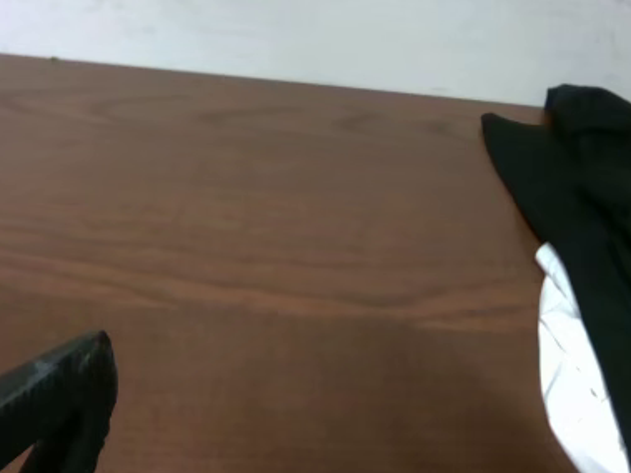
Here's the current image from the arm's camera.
claw alignment to the white cloth at pixel column 581, row 422: right: 103 millimeters, down: 157 millimeters
the white cloth at pixel column 581, row 422 z distance from camera: 277 millimeters
